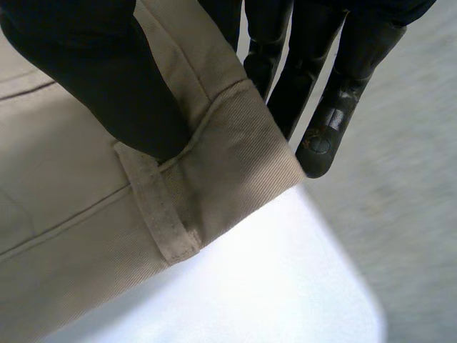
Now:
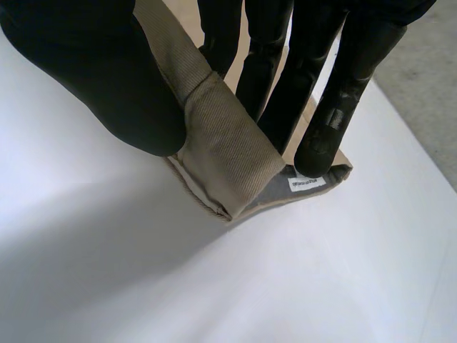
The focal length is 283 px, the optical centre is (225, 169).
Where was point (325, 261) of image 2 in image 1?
out of view
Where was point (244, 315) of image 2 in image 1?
out of view
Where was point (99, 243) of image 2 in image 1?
out of view
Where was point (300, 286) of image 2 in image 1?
out of view
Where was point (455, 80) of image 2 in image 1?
[350, 153]
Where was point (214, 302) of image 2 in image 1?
out of view
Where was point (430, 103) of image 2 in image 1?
[331, 172]
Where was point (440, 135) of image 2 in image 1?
[341, 203]
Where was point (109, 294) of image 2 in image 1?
out of view
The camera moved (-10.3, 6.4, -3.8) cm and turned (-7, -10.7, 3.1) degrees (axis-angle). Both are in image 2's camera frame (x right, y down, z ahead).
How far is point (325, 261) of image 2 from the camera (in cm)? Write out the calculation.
Match in image 1: out of view, so can't triangulate
Depth by eye ≈ 31.8 cm
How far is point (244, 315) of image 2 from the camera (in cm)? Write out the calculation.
Match in image 1: out of view, so can't triangulate
Depth by eye ≈ 23.8 cm
